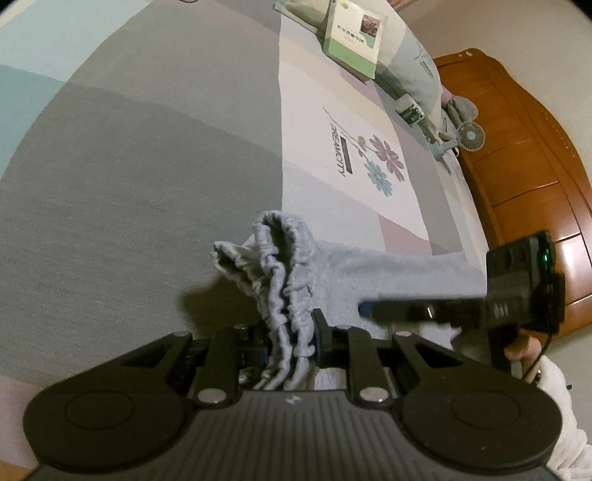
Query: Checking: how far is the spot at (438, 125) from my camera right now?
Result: 32.1 inches
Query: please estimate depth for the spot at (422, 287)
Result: 14.9 inches
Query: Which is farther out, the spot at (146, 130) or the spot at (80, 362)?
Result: the spot at (146, 130)
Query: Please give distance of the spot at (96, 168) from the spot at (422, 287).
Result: 16.5 inches
